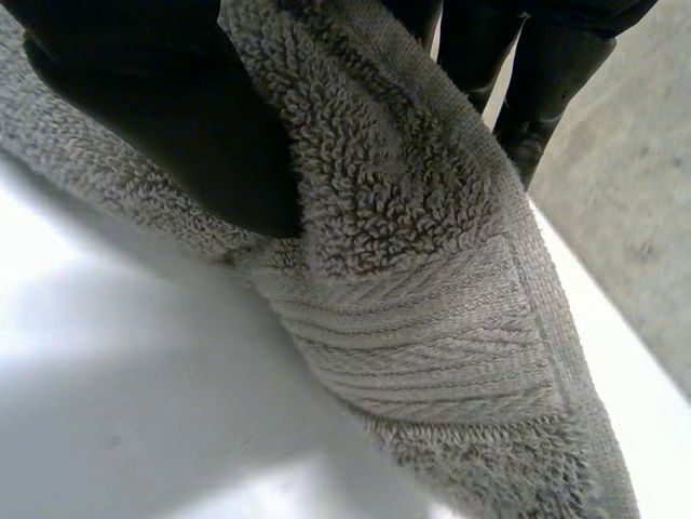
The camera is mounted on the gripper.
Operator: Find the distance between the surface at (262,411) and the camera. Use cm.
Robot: 14.0 centimeters
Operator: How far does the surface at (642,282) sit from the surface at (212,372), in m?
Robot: 0.616 meters
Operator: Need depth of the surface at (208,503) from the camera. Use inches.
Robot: 4.5 inches
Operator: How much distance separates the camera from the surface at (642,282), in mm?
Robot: 564 millimeters
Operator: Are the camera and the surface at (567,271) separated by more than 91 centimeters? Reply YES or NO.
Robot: NO
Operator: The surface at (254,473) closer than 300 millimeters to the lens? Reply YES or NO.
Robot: YES
